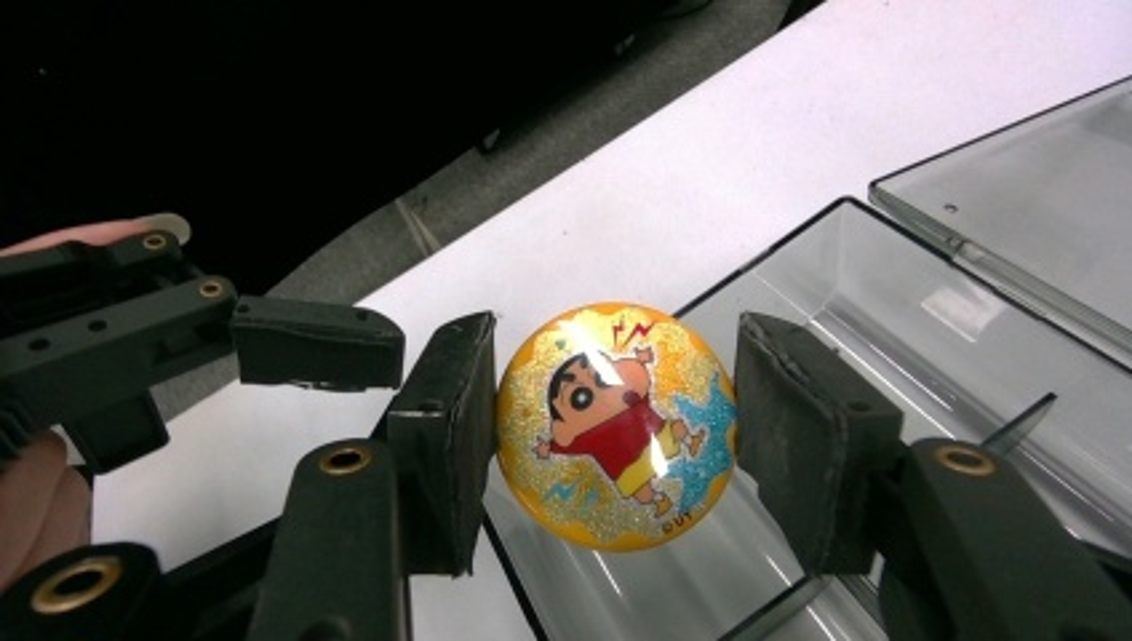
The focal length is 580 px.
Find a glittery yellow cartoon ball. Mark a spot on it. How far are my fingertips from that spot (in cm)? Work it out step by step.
Where the fingertips would meet: at (610, 354), depth ≈ 11.2 cm
Glittery yellow cartoon ball: at (615, 407), depth ≈ 9.0 cm
Ahead = object depth − fingertip depth = 9.0 − 11.2 = -2.2 cm
Right of the fingertips ≈ -0.1 cm
Down from the fingertips ≈ 0.7 cm
Straight-line distance = √(ahead² + right² + down²) = √((-2.2)² + (-0.1)² + 0.7²) = 2.3 cm
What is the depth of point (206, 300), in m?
0.137
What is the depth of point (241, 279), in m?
1.184
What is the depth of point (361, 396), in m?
0.228
